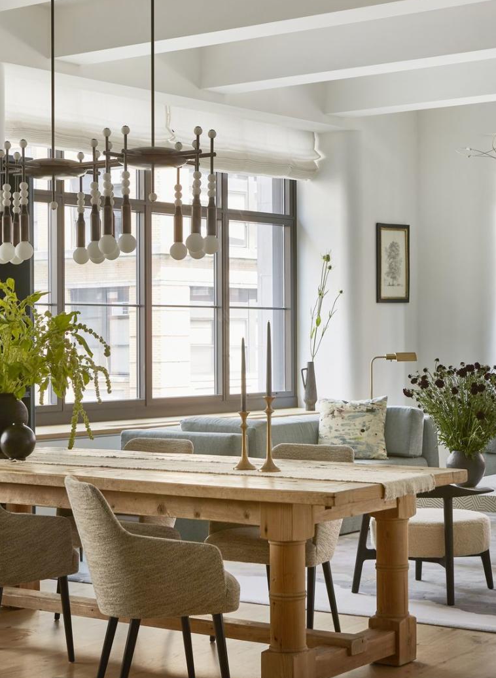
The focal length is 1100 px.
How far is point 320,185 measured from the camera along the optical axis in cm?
873

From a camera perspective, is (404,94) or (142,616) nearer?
(142,616)

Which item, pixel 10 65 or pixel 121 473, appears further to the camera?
pixel 10 65

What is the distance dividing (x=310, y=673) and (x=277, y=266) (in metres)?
5.43

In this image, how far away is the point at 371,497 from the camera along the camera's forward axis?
3701 mm

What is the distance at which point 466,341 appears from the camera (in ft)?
29.2

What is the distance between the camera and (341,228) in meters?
8.64

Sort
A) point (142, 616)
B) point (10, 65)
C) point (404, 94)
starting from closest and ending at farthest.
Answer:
point (142, 616) → point (10, 65) → point (404, 94)

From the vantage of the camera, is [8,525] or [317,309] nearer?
[8,525]

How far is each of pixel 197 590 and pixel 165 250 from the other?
4.72m

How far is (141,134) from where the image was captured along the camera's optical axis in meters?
7.56

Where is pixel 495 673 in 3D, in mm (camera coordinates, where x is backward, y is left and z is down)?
(-3967, -893, 1204)

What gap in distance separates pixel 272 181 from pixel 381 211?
0.91 metres

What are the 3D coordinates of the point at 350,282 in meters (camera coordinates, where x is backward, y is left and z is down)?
(-8.61, -0.80, -0.44)

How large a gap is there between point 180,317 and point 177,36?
2.35 m

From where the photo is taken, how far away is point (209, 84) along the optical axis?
7609 millimetres

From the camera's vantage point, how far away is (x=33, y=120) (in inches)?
270

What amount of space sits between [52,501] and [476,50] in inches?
157

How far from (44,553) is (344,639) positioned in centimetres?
113

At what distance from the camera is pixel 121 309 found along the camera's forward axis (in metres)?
7.68

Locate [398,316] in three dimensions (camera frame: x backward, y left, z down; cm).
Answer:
(-894, -122, -18)

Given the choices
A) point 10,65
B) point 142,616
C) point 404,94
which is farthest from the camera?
point 404,94

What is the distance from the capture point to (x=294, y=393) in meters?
8.94
